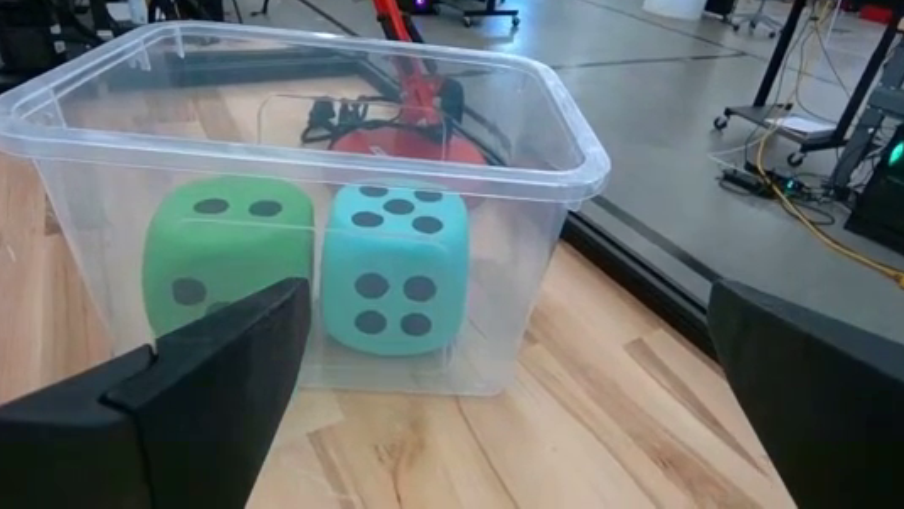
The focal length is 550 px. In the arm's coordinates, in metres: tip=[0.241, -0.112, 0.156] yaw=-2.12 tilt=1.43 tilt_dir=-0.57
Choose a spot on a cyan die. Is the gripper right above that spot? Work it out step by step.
Cyan die: at (397, 237)
Going straight down, the gripper lands: below the picture
Gap right in the picture: about -0.030 m
Gap up in the picture: about 0.116 m
Picture right, in the arm's axes = (cos(yaw), sin(yaw)) = (cos(-2.12), sin(-2.12)) = (-0.522, -0.853)
Picture up, in the arm's axes = (-sin(yaw), cos(yaw)) = (0.853, -0.522)
Move = gap right * picture right + gap up * picture up = -0.030 * (-0.522, -0.853) + 0.116 * (0.853, -0.522) = (0.115, -0.035) m
New position = tip + move = (0.241, -0.112) + (0.115, -0.035) = (0.356, -0.147) m
Length of the move = sqrt(0.115^2 + (-0.035)^2) = 0.120 m
Lined up (within 0.02 m)? 0.120 >= 0.02, so no
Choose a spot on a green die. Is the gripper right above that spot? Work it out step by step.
Green die: at (228, 244)
Going straight down, the gripper lands: below the picture
Gap right in the picture: about -0.102 m
Gap up in the picture: about 0.116 m
Picture right, in the arm's axes = (cos(yaw), sin(yaw)) = (cos(-2.12), sin(-2.12)) = (-0.522, -0.853)
Picture up, in the arm's axes = (-sin(yaw), cos(yaw)) = (0.853, -0.522)
Move = gap right * picture right + gap up * picture up = -0.102 * (-0.522, -0.853) + 0.116 * (0.853, -0.522) = (0.152, 0.026) m
New position = tip + move = (0.241, -0.112) + (0.152, 0.026) = (0.393, -0.086) m
Length of the move = sqrt(0.152^2 + 0.026^2) = 0.154 m
Lined up (within 0.02 m)? 0.154 >= 0.02, so no
